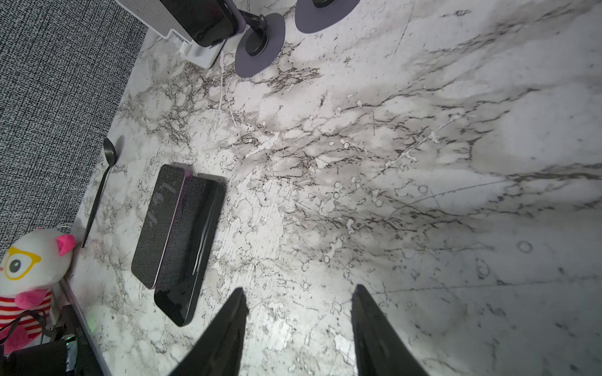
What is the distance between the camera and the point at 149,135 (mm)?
379mm
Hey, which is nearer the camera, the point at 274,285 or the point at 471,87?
The point at 471,87
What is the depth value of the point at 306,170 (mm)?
191mm
